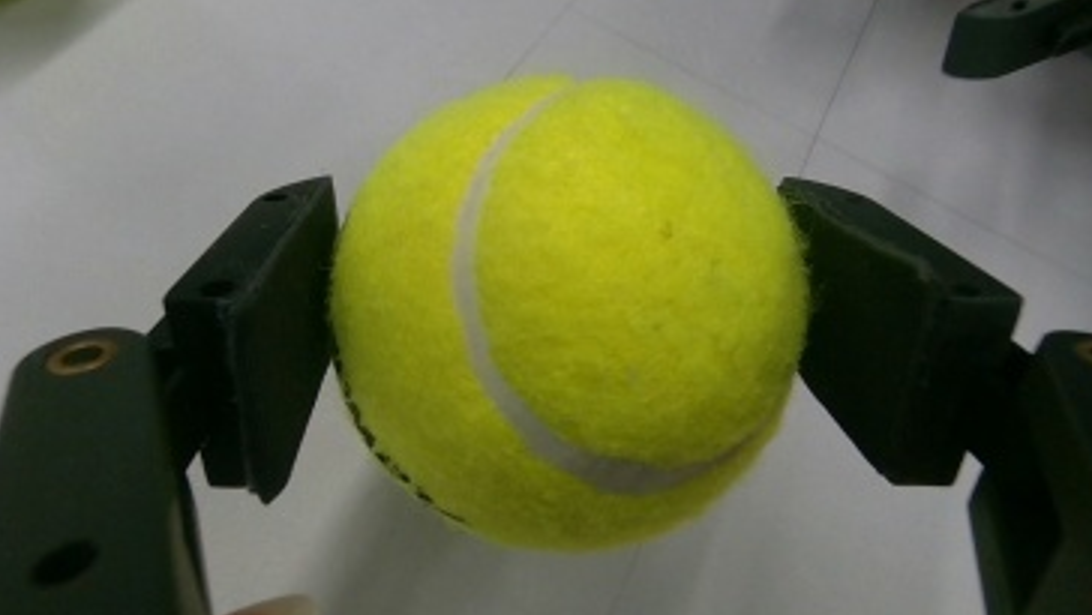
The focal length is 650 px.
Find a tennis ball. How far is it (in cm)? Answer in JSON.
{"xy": [568, 310], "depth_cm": 6.0}
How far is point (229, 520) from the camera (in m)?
0.129
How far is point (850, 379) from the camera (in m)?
0.088
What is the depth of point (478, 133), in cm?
6.7
